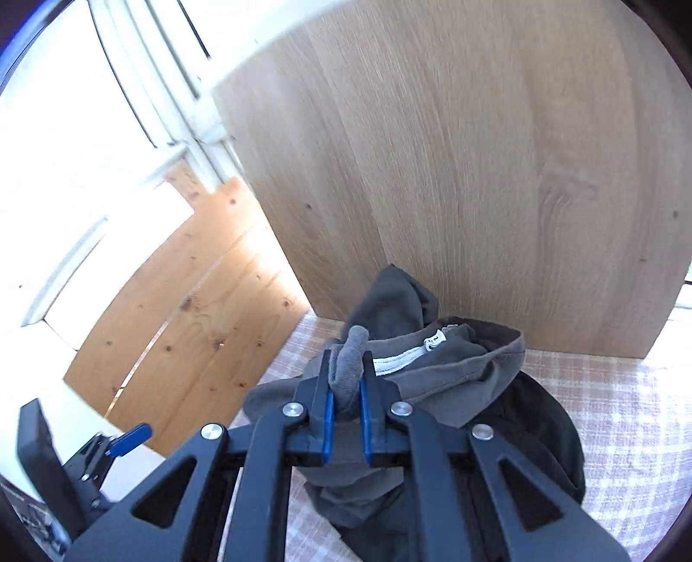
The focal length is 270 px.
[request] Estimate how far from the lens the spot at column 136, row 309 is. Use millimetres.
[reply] 283
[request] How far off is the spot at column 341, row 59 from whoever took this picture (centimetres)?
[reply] 16.7
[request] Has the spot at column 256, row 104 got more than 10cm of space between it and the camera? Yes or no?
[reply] Yes.
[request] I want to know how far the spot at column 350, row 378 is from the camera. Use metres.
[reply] 0.100
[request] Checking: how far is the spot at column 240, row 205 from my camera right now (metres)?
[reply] 0.396
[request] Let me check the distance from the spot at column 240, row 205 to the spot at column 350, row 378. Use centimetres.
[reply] 38.3
